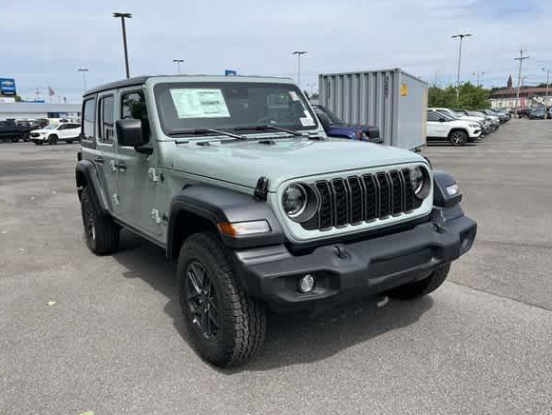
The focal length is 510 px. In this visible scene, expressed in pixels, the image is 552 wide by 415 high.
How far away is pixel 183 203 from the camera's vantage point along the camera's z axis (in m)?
3.38

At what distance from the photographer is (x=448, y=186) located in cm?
383

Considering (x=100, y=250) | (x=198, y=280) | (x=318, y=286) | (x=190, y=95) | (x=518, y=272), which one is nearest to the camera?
(x=318, y=286)

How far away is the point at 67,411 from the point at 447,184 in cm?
300

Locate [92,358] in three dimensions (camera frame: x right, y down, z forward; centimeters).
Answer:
(-130, 107, 358)

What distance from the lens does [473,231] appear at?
3799mm

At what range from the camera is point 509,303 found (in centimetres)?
435

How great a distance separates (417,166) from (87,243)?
4.64 meters

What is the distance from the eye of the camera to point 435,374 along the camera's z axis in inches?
127

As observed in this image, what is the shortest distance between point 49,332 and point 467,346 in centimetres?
320

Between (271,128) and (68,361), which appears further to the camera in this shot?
(271,128)

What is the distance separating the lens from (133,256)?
19.9 ft

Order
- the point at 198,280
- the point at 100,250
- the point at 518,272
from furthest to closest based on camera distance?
the point at 100,250
the point at 518,272
the point at 198,280

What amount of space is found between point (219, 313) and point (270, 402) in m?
0.61

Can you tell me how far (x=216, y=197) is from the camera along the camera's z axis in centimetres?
317

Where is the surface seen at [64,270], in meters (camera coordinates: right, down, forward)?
(-2.37, 0.71, 5.66)

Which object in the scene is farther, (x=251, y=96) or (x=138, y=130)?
(x=251, y=96)

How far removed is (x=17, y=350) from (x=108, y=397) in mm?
1110

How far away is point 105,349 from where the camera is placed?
12.2 ft

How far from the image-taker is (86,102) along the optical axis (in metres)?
6.15

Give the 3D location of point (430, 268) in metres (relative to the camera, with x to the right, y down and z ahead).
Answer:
(1.04, 0.41, 3.40)

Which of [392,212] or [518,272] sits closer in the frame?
[392,212]

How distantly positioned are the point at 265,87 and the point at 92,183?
2.40 m
